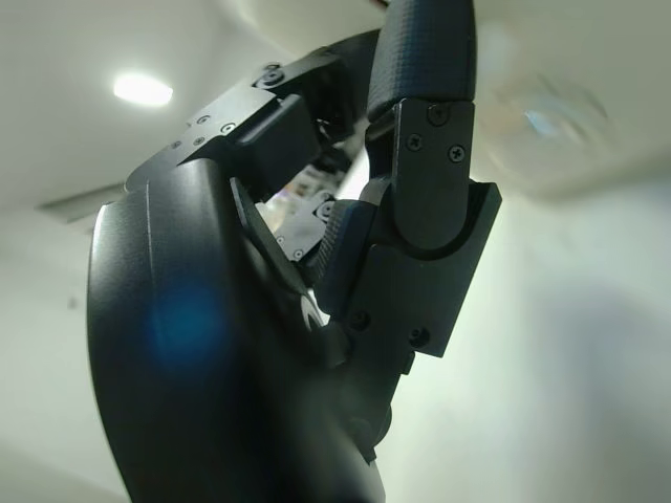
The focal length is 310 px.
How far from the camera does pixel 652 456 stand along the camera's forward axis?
3.44 inches
